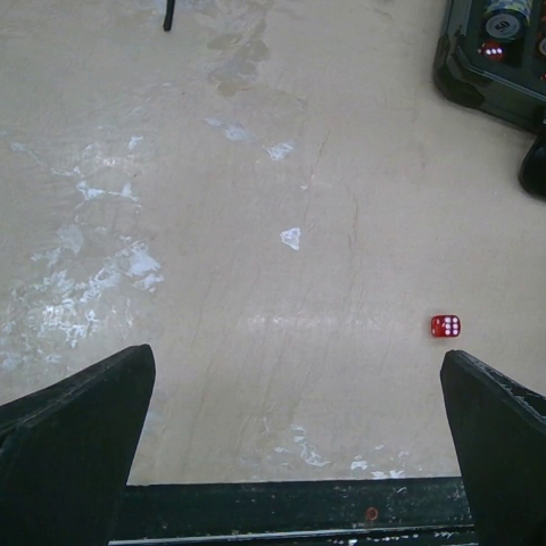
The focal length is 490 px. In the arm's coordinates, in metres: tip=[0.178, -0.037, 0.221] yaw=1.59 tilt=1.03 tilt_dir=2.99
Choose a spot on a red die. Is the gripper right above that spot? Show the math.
Red die: at (447, 324)
Going straight down, the gripper lands at: (228, 356)
Error right in the image ≈ 0.171 m
Error up in the image ≈ 0.025 m
Image right, in the arm's axes = (cos(yaw), sin(yaw)) = (cos(1.59), sin(1.59)) = (-0.019, 1.000)
Image up, in the arm's axes = (-sin(yaw), cos(yaw)) = (-1.000, -0.019)
Move = error right * image right + error up * image up = 0.171 * (-0.019, 1.000) + 0.025 * (-1.000, -0.019) = (-0.028, 0.171) m
Target = tip + move = (0.178, -0.037) + (-0.028, 0.171) = (0.150, 0.134) m
Length of the move = sqrt((-0.028)^2 + 0.171^2) = 0.173 m
Lined up (within 0.02 m)? 0.173 >= 0.02, so no
